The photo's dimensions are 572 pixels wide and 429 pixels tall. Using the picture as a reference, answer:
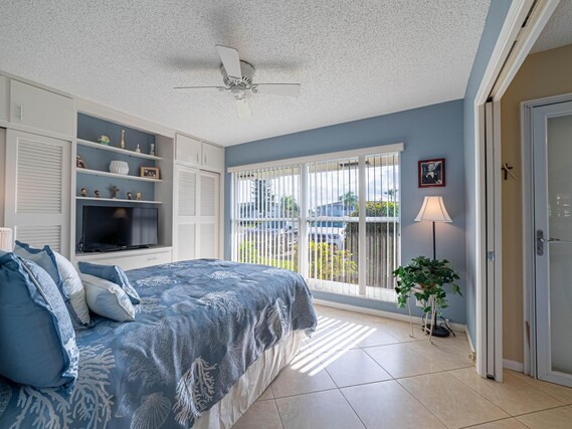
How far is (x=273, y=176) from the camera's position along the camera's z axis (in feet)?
14.4

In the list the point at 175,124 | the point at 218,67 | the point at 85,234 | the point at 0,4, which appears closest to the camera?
the point at 0,4

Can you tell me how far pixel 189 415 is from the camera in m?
1.23

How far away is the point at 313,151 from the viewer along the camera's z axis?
404 centimetres

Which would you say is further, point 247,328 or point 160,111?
point 160,111

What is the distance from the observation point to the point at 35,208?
8.57 ft

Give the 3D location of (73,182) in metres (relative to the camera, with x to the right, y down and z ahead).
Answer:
(-2.34, -0.35, 2.91)

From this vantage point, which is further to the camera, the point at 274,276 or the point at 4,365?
the point at 274,276

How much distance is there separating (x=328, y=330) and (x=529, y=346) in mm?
1674

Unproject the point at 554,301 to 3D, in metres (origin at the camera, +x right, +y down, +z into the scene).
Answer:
(1.99, 0.65, 2.13)

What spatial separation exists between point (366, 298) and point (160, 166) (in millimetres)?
3522

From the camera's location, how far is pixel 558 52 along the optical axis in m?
2.16

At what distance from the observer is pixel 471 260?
2.60 metres

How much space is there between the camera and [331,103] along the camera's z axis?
3.18 meters

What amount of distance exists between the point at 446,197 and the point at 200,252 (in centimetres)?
360

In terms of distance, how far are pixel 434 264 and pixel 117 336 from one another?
2796 millimetres

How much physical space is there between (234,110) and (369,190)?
1.99 metres

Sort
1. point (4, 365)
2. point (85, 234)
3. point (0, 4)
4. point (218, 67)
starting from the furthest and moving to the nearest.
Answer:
point (85, 234) → point (218, 67) → point (0, 4) → point (4, 365)

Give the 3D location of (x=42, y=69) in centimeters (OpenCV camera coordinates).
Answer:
(-217, -129, 235)

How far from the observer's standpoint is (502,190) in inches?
91.3

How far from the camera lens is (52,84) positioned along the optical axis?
2620 millimetres

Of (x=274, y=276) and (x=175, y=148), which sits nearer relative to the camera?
(x=274, y=276)

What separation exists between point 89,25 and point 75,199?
1.93 m
